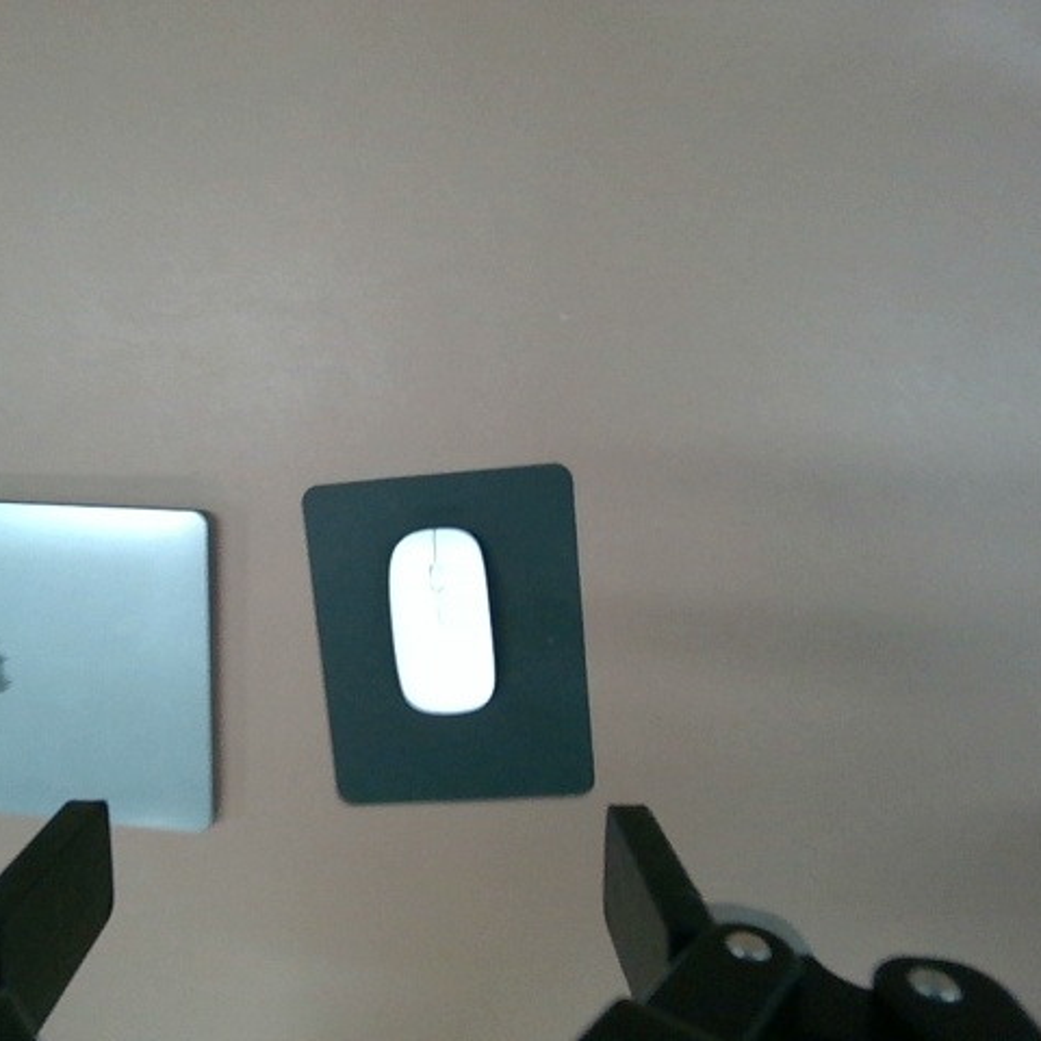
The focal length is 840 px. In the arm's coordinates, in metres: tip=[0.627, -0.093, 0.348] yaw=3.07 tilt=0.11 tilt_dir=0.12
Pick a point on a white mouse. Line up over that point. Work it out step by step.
White mouse: at (439, 595)
Spot straight below the gripper: (456, 573)
Offset right in the picture ≈ -0.010 m
Offset up in the picture ≈ -0.012 m
Picture right, in the arm's axes = (cos(yaw), sin(yaw)) = (cos(3.07), sin(3.07)) = (-0.997, 0.072)
Picture up, in the arm's axes = (-sin(yaw), cos(yaw)) = (-0.072, -0.997)
Move = offset right * picture right + offset up * picture up = -0.010 * (-0.997, 0.072) + (-0.012) * (-0.072, -0.997) = (0.011, 0.011) m
Goal = tip + move = (0.627, -0.093) + (0.011, 0.011) = (0.638, -0.082) m
Distance to move = sqrt(0.011^2 + 0.011^2) = 0.016 m
Lined up before moving (within 0.02 m)? 0.016 < 0.02, so yes
